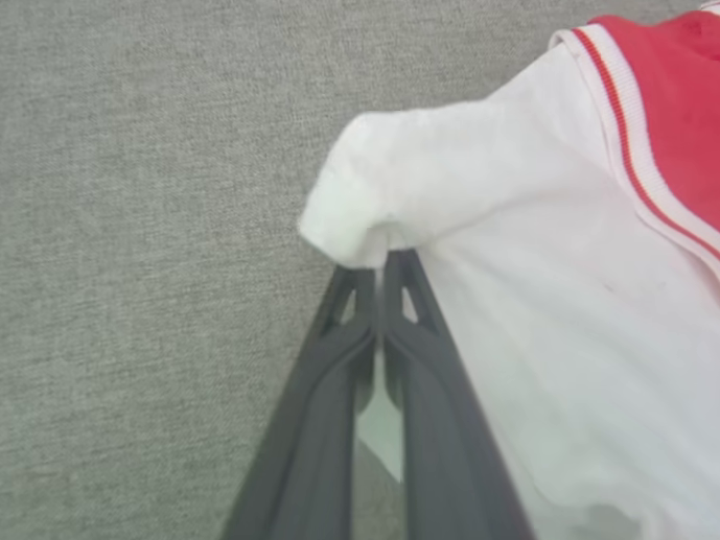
1. Tell me how far into the scene point 71,473 sits, measured from the camera. (in centimetres)
14.1 cm
2. Camera distance of point 148,335? (in centimetres)
14.9 cm
3. How far is point 589,37 from me, looking through this camera? (in centimetres)
16.0 cm
4. Using depth, how far is point 110,414 from point 71,473? (in centimetres)
1.7 cm
